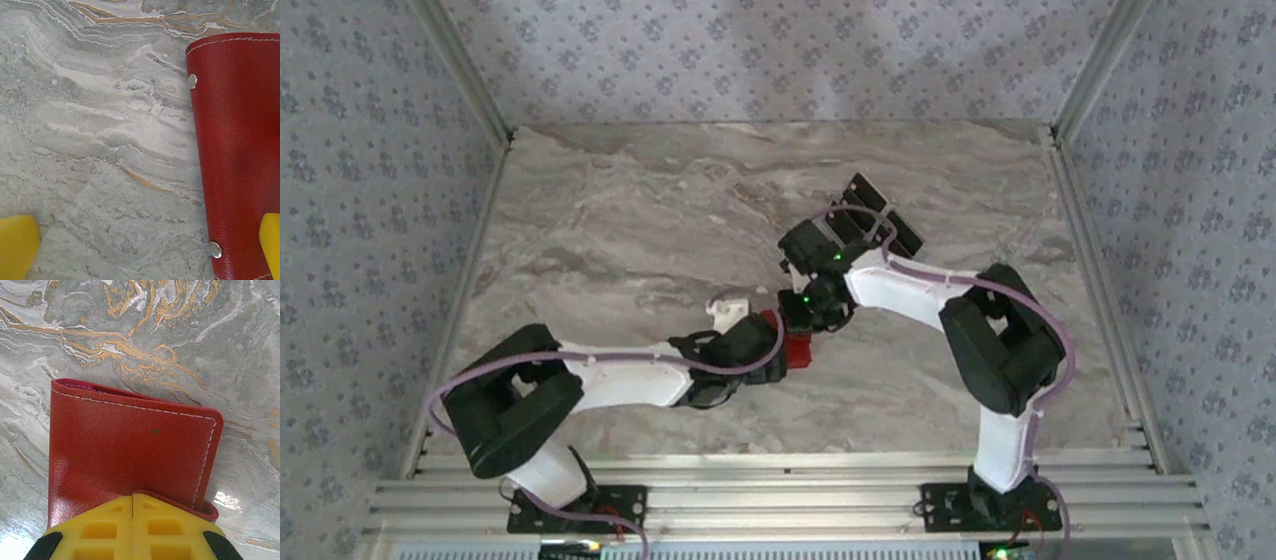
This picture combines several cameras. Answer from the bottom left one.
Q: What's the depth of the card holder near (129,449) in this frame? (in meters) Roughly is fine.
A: 0.09 m
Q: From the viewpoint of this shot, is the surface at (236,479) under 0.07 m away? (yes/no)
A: no
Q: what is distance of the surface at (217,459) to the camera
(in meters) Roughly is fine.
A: 0.10 m
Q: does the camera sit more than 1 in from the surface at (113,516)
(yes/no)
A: yes
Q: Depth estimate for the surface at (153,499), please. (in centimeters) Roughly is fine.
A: 9 cm
